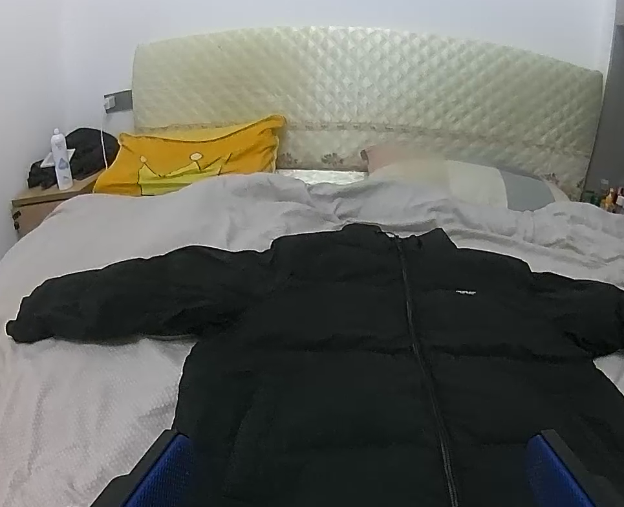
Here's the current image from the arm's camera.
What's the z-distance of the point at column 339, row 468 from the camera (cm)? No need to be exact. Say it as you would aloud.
Thirty-two centimetres
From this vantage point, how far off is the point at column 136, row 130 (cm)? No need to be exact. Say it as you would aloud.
One hundred forty-two centimetres
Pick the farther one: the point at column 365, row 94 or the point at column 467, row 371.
The point at column 365, row 94
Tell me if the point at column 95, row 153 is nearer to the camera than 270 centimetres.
Yes
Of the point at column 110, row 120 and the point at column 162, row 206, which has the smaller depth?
The point at column 162, row 206
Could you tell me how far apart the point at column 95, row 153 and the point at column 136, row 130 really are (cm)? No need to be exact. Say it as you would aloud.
Nineteen centimetres
